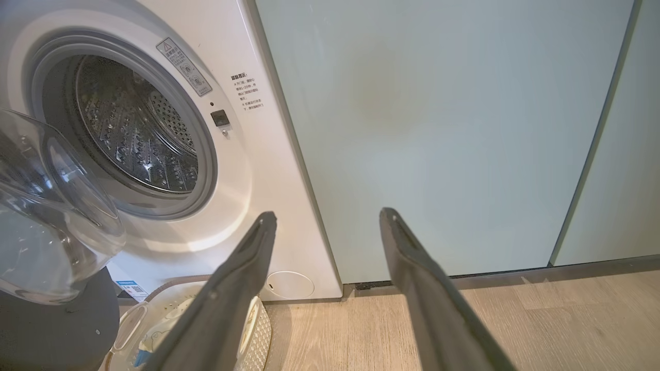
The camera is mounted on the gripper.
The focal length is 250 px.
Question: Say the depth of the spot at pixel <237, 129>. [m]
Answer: ~0.363 metres

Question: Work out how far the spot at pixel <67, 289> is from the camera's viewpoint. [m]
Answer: ~0.294 metres

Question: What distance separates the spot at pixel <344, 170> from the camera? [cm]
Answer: ~37.6 centimetres

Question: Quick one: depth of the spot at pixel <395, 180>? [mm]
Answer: ~379 millimetres

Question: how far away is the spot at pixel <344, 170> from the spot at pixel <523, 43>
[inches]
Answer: ~10.2 inches

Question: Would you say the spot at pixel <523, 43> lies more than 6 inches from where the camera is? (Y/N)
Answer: Y

